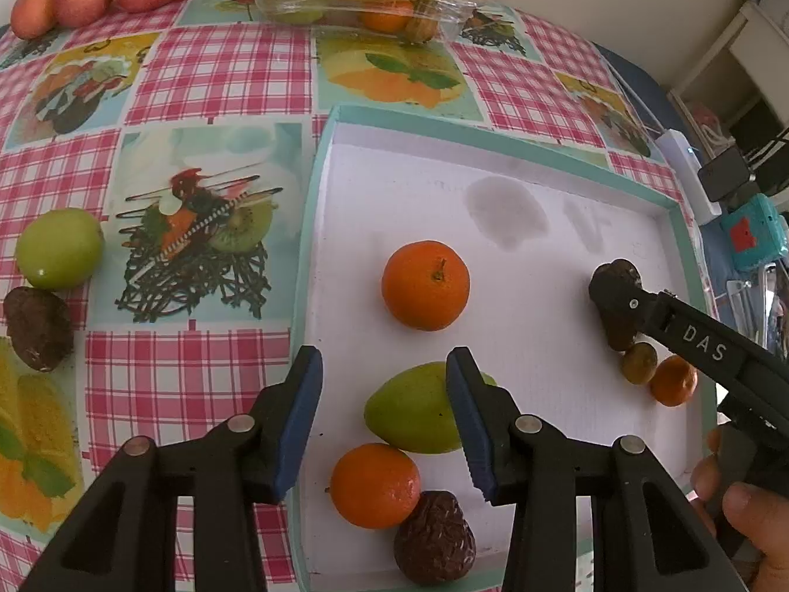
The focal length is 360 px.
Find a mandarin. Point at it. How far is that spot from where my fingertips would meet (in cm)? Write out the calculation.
Where the fingertips would meet: pixel (380, 354), depth ~ 13.1 cm
Mandarin: pixel (424, 284), depth ~ 14.4 cm
Forward = object depth - fingertip depth = 14.4 - 13.1 = 1.3 cm
Right of the fingertips ~ 1.8 cm
Down from the fingertips ~ -2.5 cm
Total distance = sqrt(forward**2 + right**2 + down**2) = sqrt(1.3**2 + 1.8**2 + (-2.5)**2) = 3.3 cm
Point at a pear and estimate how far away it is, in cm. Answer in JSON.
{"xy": [413, 408], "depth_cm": 12.3}
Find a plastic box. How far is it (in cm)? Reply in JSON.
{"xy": [451, 9], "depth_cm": 21.7}
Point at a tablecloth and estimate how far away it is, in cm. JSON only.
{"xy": [187, 94], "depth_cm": 19.0}
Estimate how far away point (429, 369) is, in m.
0.131
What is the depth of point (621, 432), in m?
0.172
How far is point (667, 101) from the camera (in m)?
0.418
